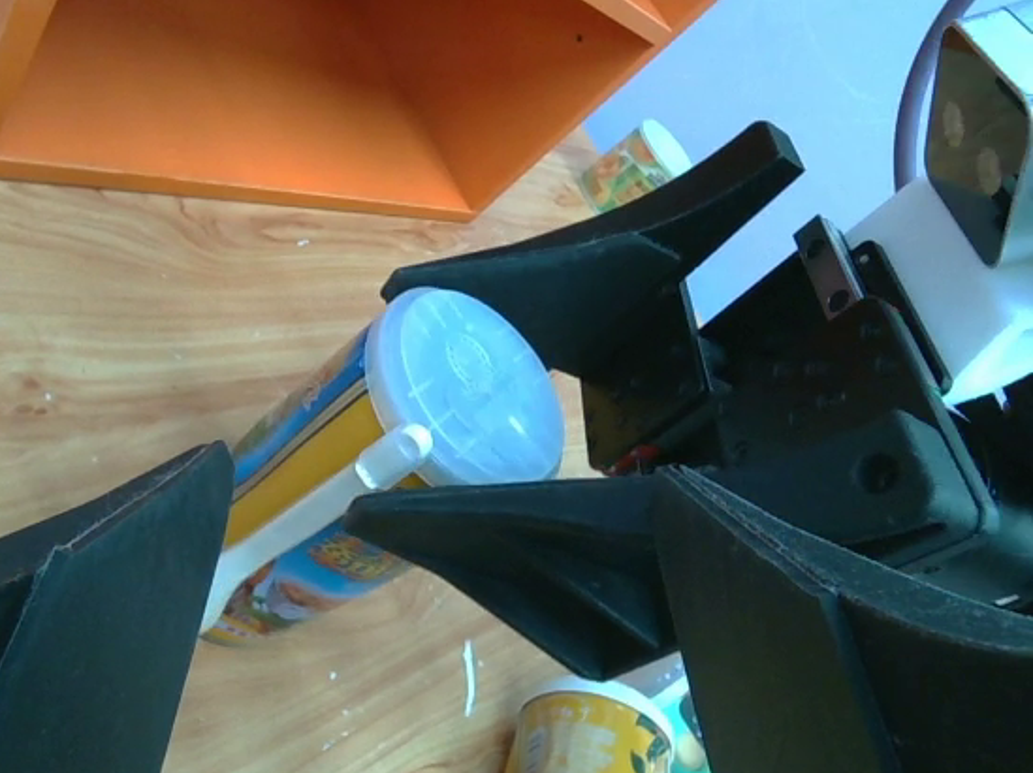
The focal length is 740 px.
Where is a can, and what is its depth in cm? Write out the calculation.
Position in the image: (591, 753)
Edges: (512, 750), (672, 750)
Span in the image = 672 - 512 = 160 px
True span: about 6.5 cm
Depth = focal length * true span / span in the image = 740 * 6.5 / 160 = 30.1 cm
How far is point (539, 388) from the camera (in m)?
0.212
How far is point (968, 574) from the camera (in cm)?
14.5
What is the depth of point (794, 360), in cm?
17.6
